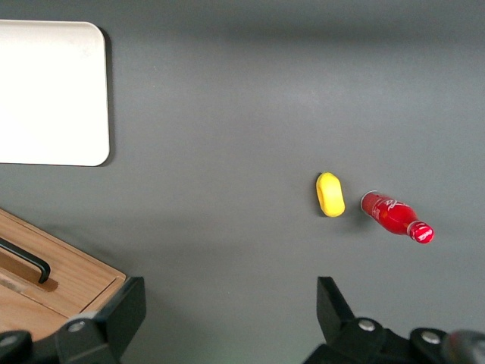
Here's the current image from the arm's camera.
Question: from the fingertips, is the bottle under 600 millimetres away
Answer: Yes

